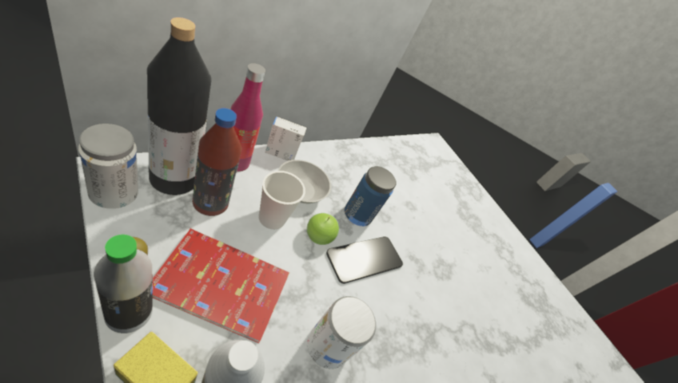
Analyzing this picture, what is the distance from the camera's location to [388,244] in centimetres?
77.4

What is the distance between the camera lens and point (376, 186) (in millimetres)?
700

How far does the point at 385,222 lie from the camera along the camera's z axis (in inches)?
32.51

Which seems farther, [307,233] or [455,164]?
[455,164]

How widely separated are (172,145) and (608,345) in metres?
1.00

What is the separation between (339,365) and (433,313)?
23.7 centimetres

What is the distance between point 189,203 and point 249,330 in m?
0.26

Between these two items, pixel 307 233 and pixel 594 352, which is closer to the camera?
pixel 307 233

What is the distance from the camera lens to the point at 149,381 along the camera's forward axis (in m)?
0.45

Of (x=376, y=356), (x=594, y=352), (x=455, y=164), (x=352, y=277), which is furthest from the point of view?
(x=455, y=164)

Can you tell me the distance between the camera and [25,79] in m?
1.91

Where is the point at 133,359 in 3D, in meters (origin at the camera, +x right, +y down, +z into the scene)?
(-0.257, 0.211, 0.457)

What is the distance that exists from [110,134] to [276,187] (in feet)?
0.92

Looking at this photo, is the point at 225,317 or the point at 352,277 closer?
the point at 225,317

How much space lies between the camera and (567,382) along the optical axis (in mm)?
717

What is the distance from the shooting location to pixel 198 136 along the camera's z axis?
0.60 meters

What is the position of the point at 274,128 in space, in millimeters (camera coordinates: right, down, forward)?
(-137, -136, 779)

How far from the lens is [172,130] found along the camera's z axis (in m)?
0.56

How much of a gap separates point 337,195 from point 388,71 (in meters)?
0.67

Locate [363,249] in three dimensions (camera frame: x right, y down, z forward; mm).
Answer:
(50, 118, 741)

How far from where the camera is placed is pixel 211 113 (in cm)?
109.9

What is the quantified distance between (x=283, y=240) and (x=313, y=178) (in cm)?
17.9

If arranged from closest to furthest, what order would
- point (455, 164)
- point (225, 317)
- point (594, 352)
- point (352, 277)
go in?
point (225, 317) < point (352, 277) < point (594, 352) < point (455, 164)
